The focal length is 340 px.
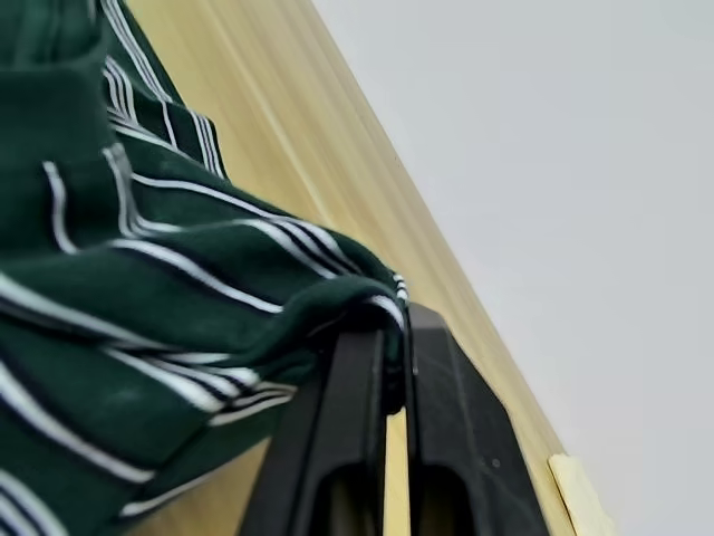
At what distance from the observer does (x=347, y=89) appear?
1.693 feet

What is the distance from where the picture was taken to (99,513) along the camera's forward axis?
3.91 inches

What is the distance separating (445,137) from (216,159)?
387 millimetres

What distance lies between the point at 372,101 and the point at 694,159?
0.435 m

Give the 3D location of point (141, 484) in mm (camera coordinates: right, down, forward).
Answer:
(-66, 59, 101)

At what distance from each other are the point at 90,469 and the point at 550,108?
563 millimetres

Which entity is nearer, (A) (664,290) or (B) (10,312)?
(B) (10,312)

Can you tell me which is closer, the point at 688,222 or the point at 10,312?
the point at 10,312

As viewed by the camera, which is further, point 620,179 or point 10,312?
point 620,179

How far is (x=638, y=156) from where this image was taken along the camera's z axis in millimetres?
431

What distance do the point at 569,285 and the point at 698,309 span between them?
15.5 centimetres

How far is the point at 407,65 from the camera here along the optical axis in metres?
0.495

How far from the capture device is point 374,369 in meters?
0.066

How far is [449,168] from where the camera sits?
1.681ft

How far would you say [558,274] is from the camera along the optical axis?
1.600 feet

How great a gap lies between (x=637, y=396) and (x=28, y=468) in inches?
24.80

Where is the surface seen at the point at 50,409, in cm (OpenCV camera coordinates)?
(-8.3, 3.3, 9.0)

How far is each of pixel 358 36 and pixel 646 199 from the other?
463mm

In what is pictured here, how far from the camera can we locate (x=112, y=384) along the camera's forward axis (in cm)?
9.5

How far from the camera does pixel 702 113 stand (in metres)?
0.399

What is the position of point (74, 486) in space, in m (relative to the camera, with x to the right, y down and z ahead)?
(-0.081, 0.056, 0.094)
